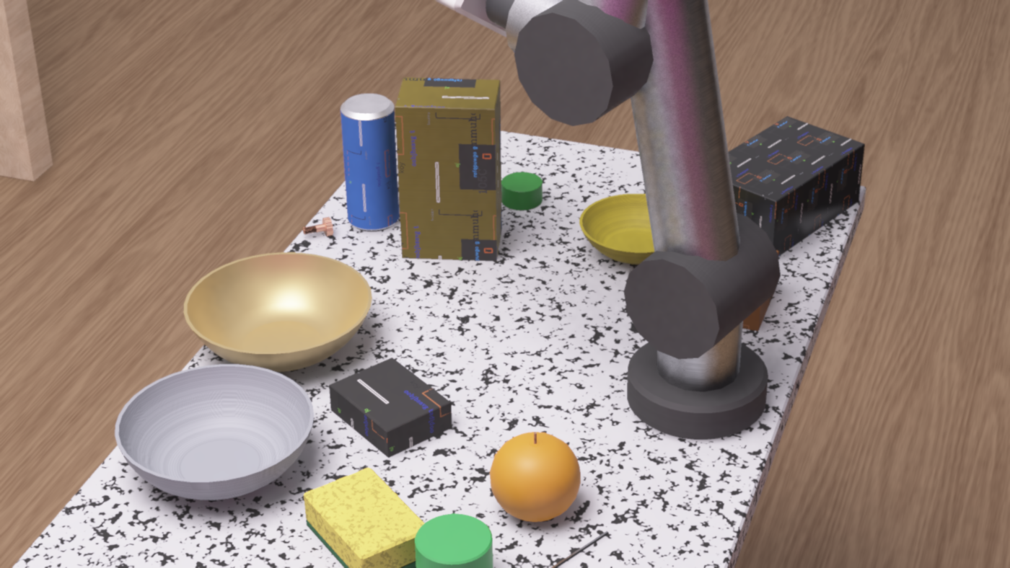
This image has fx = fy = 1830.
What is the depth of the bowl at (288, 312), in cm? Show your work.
Actual size ≈ 16.6 cm
Endpoints: (184, 312), (367, 312)
Size in the image = 367 - 184 = 183 px
Depth = focal length · actual size / size in the image = 1830 · 16.6 / 183 = 166.0 cm
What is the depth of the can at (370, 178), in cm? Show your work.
Actual size ≈ 14.0 cm
Endpoints: (366, 93), (373, 231)
Size in the image = √((373 - 366)² + (231 - 93)²) = 138 px
Depth = focal length · actual size / size in the image = 1830 · 14.0 / 138 = 185.7 cm
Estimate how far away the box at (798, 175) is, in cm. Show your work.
Actual size ≈ 11.7 cm
Endpoints: (766, 128), (830, 220)
Size in the image = √((830 - 766)² + (220 - 128)²) = 112 px
Depth = focal length · actual size / size in the image = 1830 · 11.7 / 112 = 191.2 cm
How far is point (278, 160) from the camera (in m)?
3.41
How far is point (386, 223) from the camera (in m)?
1.85
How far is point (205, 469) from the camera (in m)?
1.52
